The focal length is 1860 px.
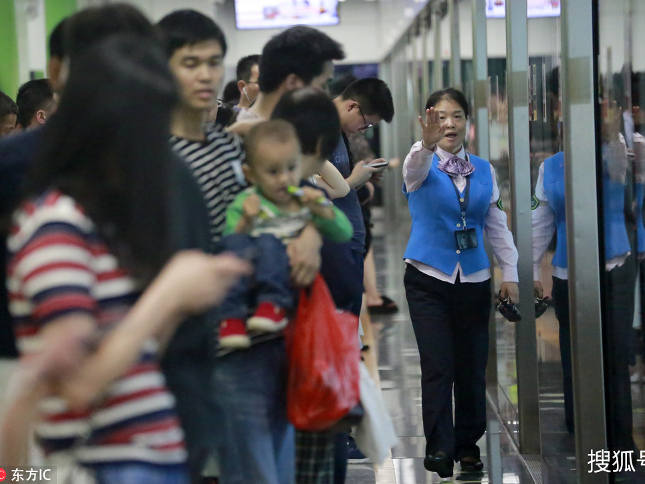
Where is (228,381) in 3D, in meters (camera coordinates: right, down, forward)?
(-0.25, 0.36, 4.84)

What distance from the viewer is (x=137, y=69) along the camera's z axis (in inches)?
119

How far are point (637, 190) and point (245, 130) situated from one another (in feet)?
5.46

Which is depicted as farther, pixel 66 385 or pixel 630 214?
pixel 630 214

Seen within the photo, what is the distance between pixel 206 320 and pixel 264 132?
5.11 ft

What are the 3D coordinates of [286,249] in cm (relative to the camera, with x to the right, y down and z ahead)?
(-10, 2, 491)

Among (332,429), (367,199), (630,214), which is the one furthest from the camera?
(367,199)

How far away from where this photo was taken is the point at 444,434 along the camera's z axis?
8522 mm

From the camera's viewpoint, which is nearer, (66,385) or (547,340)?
(66,385)

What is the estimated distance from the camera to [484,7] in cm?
1209

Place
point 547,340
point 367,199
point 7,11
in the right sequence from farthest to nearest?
point 7,11 → point 367,199 → point 547,340

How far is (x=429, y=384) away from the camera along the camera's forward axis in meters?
8.55

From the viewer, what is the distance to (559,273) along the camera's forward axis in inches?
317

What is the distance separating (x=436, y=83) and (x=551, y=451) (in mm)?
11424

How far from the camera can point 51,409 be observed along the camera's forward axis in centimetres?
305

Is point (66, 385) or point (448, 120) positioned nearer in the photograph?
point (66, 385)

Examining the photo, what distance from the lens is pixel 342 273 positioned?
18.1ft

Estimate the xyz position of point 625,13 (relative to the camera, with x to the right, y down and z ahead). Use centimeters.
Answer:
(105, -79, 642)

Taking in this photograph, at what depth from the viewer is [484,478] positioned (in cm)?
862

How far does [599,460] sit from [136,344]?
15.1ft

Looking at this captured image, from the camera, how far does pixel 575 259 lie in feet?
23.5

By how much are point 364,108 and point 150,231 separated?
19.6 ft

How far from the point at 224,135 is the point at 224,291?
2.15 m
